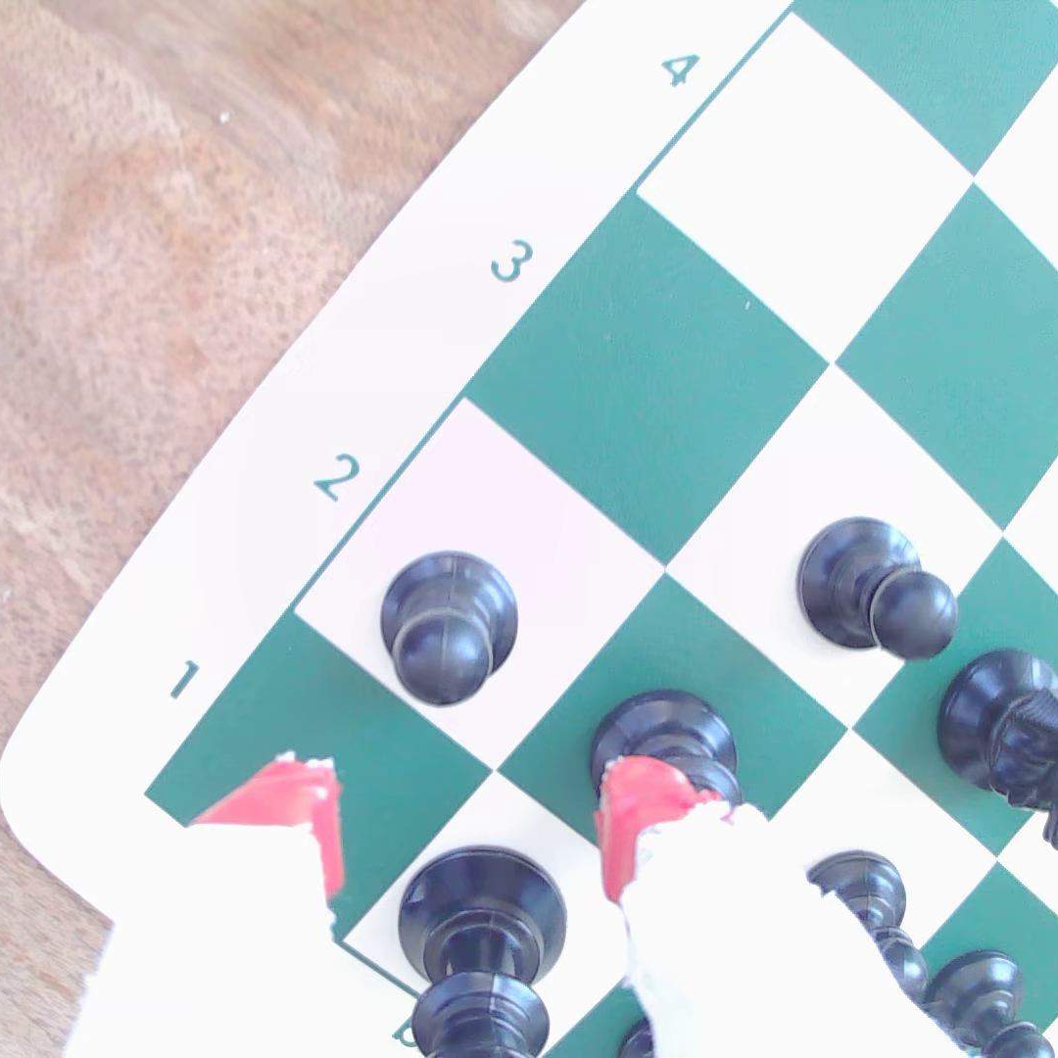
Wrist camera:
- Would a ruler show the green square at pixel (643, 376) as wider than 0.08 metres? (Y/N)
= N
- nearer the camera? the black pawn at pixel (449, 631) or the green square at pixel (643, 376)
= black pawn
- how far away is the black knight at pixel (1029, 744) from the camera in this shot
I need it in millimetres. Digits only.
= 151
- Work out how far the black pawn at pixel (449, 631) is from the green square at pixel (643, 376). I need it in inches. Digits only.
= 1.9
